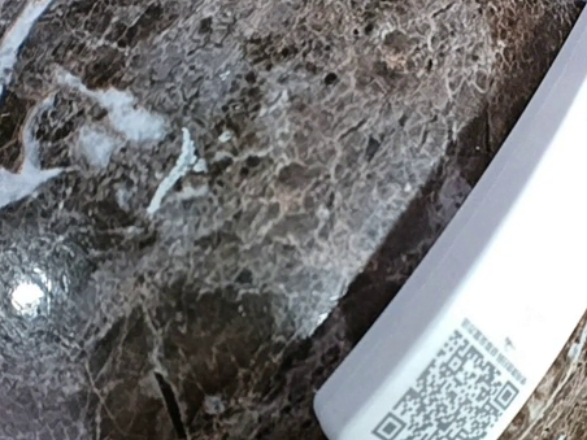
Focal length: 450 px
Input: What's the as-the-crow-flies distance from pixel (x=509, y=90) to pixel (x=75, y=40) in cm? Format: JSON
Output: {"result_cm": 10.3}
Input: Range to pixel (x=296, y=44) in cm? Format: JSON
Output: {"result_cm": 9.1}
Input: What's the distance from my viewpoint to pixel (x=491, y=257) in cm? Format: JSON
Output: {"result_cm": 7.9}
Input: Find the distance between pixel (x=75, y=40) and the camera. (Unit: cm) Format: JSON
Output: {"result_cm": 8.1}
